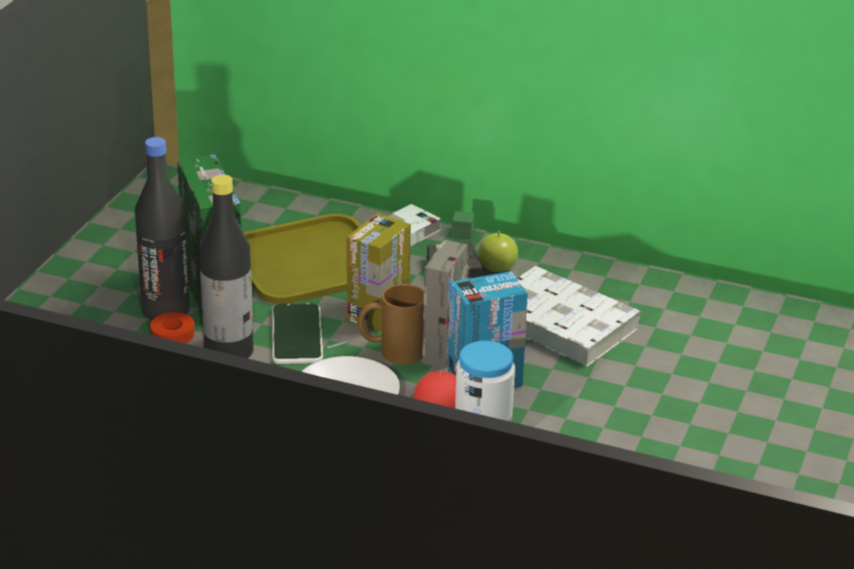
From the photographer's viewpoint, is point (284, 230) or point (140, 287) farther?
point (284, 230)

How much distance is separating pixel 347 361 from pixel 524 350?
0.27 meters

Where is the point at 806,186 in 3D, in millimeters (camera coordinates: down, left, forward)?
(-163, -628, 3186)

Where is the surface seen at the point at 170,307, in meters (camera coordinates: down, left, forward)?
(0.036, 0.403, 3.023)

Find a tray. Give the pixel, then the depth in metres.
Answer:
[301, 258], 3.201 metres

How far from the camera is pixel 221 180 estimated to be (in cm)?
281.2

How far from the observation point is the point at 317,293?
310.1 cm

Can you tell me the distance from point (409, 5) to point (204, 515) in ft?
4.34

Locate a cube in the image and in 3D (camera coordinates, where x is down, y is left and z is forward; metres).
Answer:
(463, 224), at (-0.102, -0.061, 3.260)

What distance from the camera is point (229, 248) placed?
2840mm

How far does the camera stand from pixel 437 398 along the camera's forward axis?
277.8 centimetres

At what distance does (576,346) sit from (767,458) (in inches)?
13.97

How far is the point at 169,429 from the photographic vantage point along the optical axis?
2.17 m

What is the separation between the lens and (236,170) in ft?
11.80

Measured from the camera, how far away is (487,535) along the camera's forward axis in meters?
2.07

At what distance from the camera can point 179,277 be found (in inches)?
118.34

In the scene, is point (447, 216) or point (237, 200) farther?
point (447, 216)

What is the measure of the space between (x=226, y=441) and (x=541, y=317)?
95.9cm

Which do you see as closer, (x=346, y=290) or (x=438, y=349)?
(x=438, y=349)
